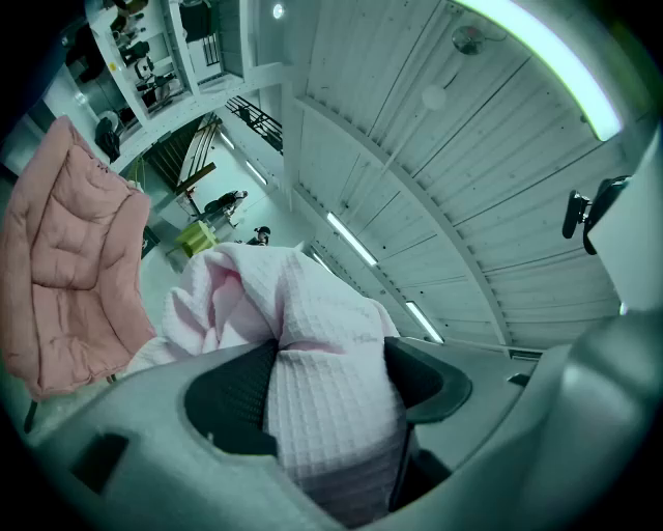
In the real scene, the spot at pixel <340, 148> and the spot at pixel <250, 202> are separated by 3.28 m, point to point.
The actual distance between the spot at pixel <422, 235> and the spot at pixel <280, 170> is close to 3.72 m.
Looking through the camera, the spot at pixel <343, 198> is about 2.67 m away.
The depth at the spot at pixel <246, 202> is 4.02 m.
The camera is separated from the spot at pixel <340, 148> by 1.92 m.
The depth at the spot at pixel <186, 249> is 1.69 m.
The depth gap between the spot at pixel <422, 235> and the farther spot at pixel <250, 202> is 2.10 m.
